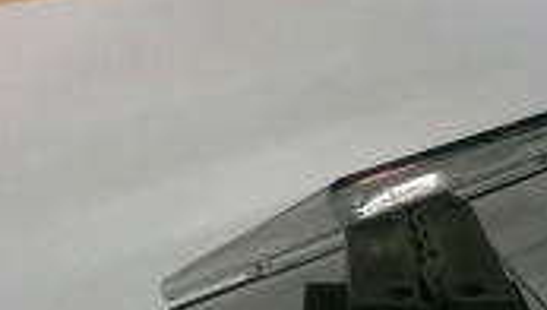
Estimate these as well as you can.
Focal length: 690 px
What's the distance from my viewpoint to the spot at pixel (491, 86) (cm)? About 35.9 cm.
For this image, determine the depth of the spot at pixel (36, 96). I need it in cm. The depth is 32.1 cm.
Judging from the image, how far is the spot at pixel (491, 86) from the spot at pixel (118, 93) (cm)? I'd say 18.9 cm.
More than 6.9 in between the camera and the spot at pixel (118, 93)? yes
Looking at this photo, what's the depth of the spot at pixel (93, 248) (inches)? I'd estimate 10.3 in.
